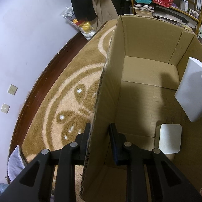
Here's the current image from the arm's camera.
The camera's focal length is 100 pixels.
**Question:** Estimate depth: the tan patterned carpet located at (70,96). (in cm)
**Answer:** 22.9

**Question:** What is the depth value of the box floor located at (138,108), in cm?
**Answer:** 16.6

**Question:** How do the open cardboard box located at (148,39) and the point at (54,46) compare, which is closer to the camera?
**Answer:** open cardboard box located at (148,39)

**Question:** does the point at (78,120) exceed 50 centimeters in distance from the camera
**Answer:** no

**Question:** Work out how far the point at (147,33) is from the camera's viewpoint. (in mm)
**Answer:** 123

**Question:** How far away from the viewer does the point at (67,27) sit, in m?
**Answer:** 0.768

